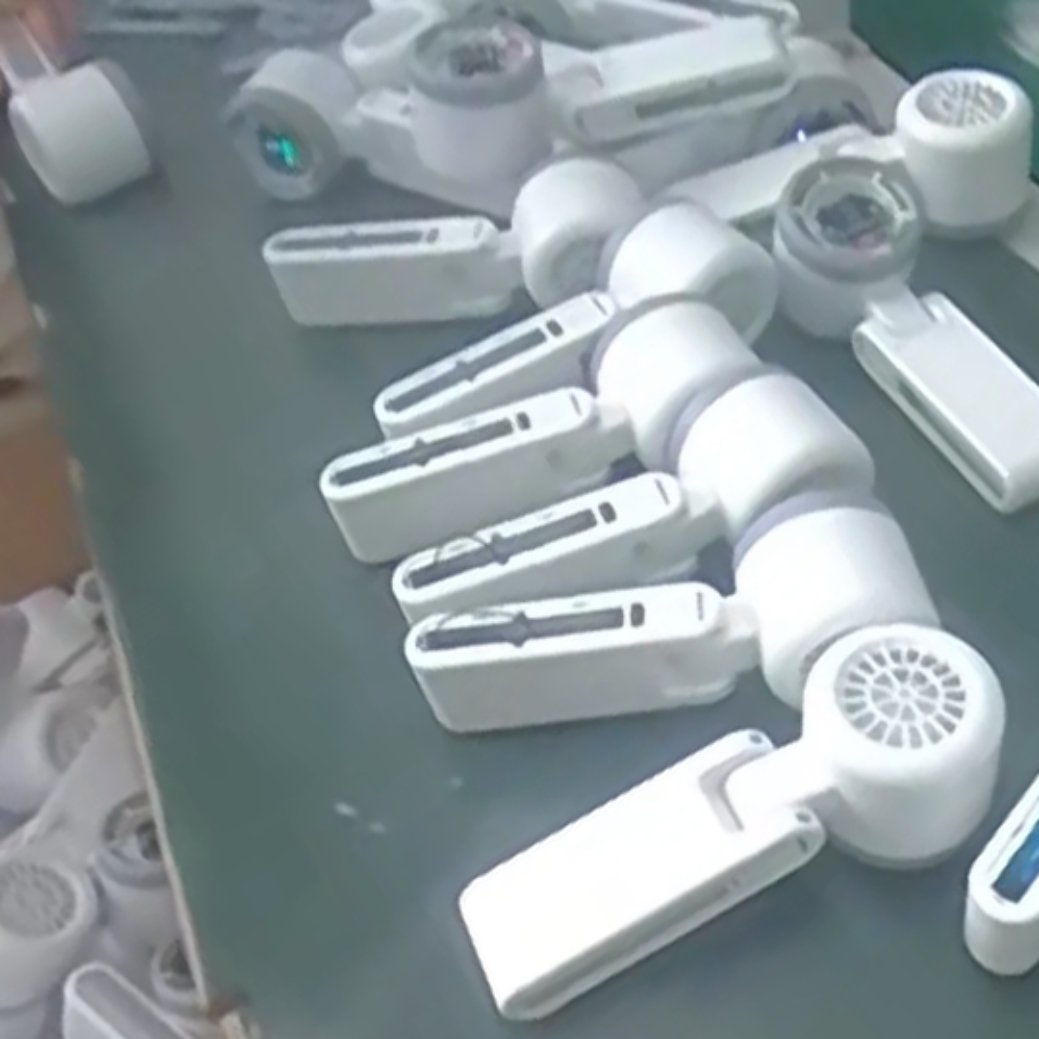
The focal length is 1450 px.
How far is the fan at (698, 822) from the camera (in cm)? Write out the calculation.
Opposite edges: (495, 1008), (998, 677)
True size ~ 17.6 cm
Apparent size = sqrt((998 - 495)**2 + (1008 - 677)**2) = 602 px
Distance from the camera = focal length * true size / apparent size = 1450 * 17.6 / 602 = 42.4 cm
